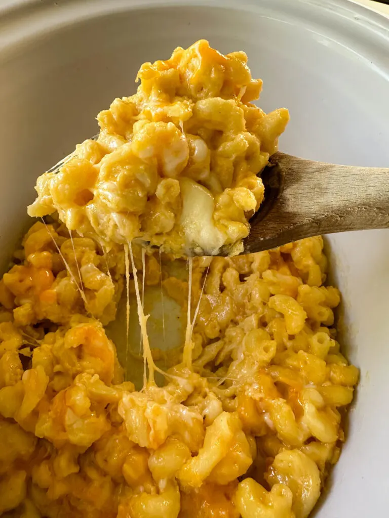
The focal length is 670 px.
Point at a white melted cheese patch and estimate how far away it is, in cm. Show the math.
Pixel: (199, 219)
Endpoints: (189, 178), (209, 254)
Apparent size = sqrt((209 - 189)^2 + (254 - 178)^2) = 79 px
Actual size ≈ 2.9 cm
Distance from the camera = focal length * actual size / apparent size = 670 * 2.9 / 79 = 24.6 cm
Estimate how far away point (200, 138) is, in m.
0.26
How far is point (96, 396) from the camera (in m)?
0.28
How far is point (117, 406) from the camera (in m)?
0.28
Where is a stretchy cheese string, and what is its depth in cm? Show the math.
Pixel: (143, 327)
Endpoints: (129, 241), (151, 382)
Apparent size = sqrt((151 - 129)^2 + (382 - 241)^2) = 143 px
Actual size ≈ 6.3 cm
Distance from the camera = focal length * actual size / apparent size = 670 * 6.3 / 143 = 29.5 cm
